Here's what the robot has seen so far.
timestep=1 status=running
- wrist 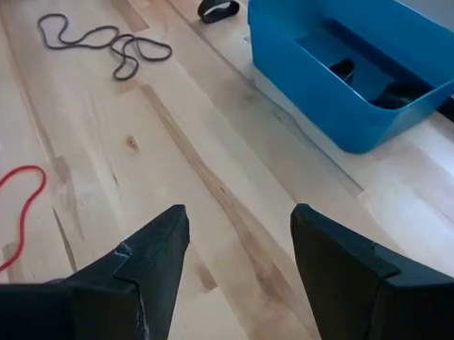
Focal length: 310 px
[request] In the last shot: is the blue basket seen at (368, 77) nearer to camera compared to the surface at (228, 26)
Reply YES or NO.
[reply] YES.
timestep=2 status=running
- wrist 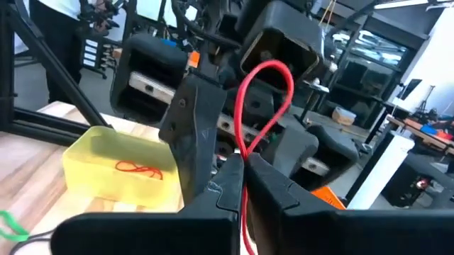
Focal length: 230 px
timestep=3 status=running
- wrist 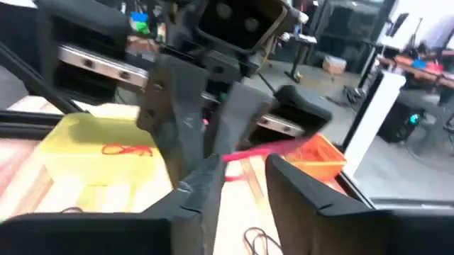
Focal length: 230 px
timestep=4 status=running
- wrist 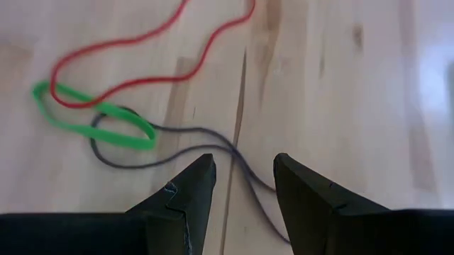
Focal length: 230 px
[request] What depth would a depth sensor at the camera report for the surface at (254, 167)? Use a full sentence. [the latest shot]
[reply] The distance from the camera to the surface at (254, 167) is 140 mm.
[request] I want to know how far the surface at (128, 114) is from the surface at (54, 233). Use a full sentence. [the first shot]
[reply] The real-world distance between the surface at (128, 114) and the surface at (54, 233) is approximately 133 mm.
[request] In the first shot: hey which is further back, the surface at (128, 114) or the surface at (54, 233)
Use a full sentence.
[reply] Of the pair the surface at (128, 114) and the surface at (54, 233), the one farther out is the surface at (128, 114).
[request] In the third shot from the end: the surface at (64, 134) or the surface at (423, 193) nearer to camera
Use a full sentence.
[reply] In the comparison between the surface at (64, 134) and the surface at (423, 193), the closer to the camera is the surface at (64, 134).
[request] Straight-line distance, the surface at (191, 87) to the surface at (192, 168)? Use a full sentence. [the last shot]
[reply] The surface at (192, 168) lies at a distance from the surface at (191, 87) of about 74 mm.
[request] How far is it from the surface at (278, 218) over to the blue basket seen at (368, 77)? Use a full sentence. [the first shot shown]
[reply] The vector from the surface at (278, 218) to the blue basket seen at (368, 77) has a length of 197 mm.
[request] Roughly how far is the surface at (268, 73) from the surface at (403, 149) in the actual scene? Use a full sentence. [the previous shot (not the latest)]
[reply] The distance separating the surface at (268, 73) and the surface at (403, 149) is roughly 2343 mm.
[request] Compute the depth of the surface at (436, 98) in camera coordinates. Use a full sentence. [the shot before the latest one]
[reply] By my estimate, the surface at (436, 98) is 2679 mm from the camera.
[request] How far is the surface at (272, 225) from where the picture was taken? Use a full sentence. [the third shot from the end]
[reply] The range from the camera to the surface at (272, 225) is 68 mm.
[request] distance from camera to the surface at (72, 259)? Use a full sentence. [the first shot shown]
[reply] The picture puts the surface at (72, 259) at a depth of 228 mm.
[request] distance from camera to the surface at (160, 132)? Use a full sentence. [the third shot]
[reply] The surface at (160, 132) has a depth from the camera of 141 mm.
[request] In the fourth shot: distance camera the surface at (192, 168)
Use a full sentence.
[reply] Seen from the camera, the surface at (192, 168) lies at a depth of 87 mm.
